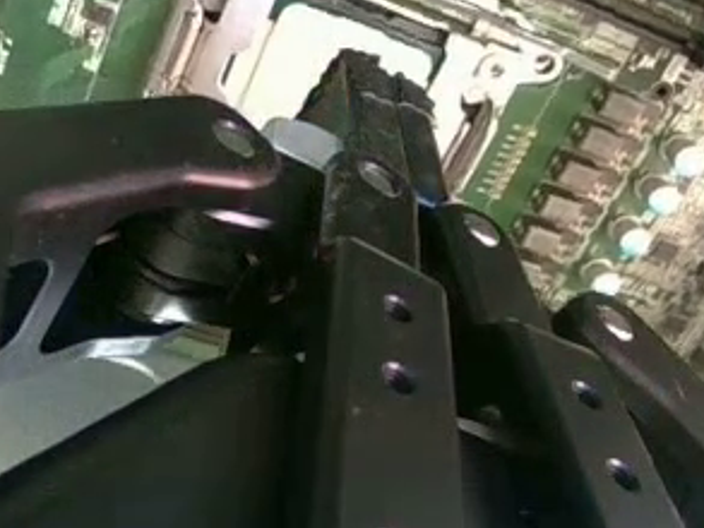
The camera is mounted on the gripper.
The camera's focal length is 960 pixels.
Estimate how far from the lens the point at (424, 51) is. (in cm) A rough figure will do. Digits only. 22
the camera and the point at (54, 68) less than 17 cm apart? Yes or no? no
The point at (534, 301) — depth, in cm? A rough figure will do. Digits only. 12
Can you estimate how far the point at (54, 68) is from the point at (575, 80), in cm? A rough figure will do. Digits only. 13
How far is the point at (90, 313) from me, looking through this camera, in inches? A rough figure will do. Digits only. 4
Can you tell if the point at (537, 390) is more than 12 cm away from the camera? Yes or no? no
